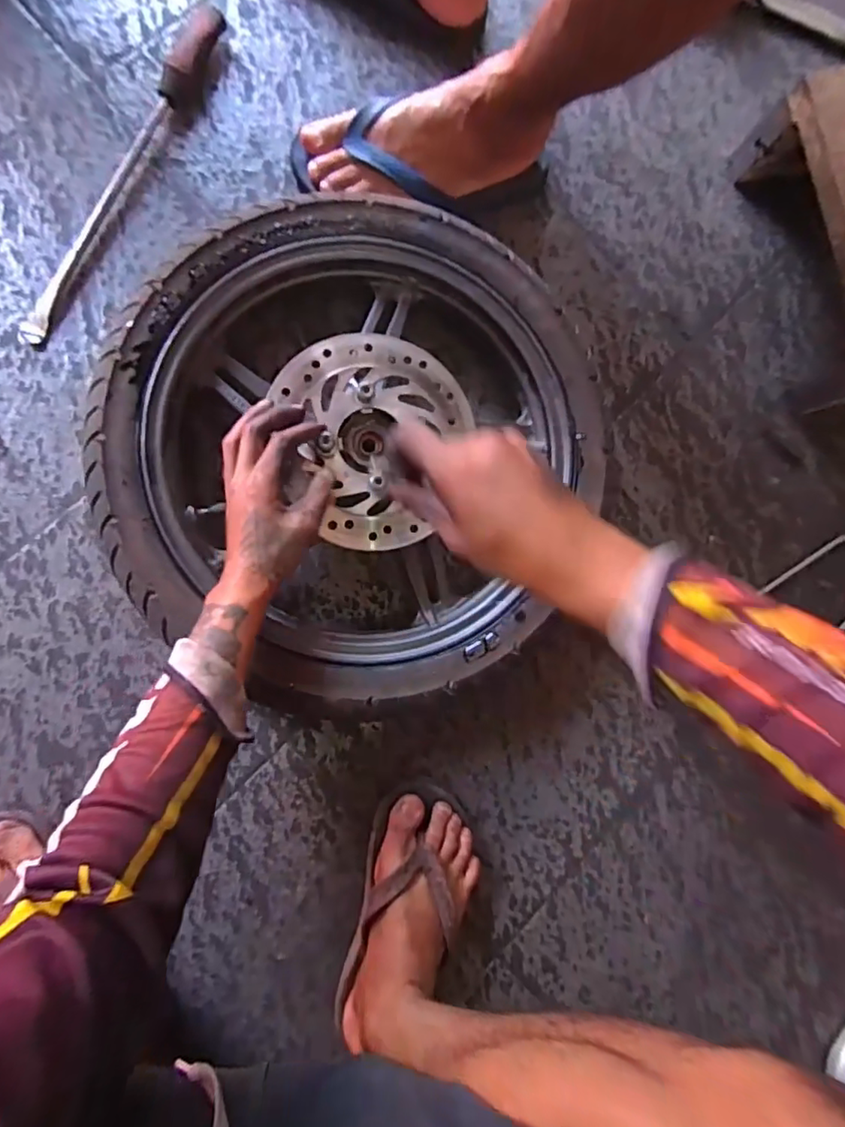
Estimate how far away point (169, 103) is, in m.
0.54
